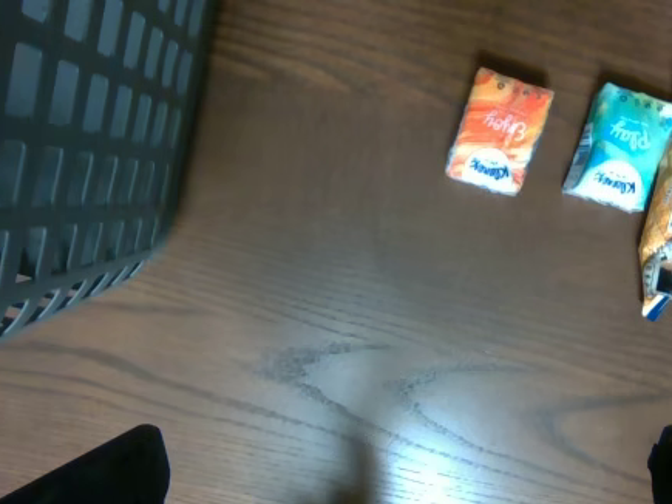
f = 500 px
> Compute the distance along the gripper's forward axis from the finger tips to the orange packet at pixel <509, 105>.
About 274 millimetres, forward only.
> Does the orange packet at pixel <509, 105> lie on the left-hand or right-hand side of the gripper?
I'm going with right.
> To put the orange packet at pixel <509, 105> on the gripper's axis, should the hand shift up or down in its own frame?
It's up in the gripper's frame.
